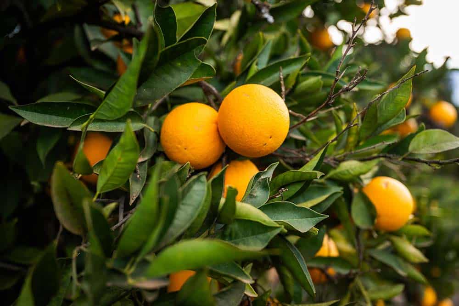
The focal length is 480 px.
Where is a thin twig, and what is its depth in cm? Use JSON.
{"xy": [282, 84], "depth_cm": 54.3}
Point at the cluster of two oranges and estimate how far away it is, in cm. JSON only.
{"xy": [229, 128], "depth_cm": 50.5}
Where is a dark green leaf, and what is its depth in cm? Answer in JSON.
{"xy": [196, 256], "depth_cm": 37.6}
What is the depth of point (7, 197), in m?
0.702
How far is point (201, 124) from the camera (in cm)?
52.4
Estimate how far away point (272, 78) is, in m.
0.599
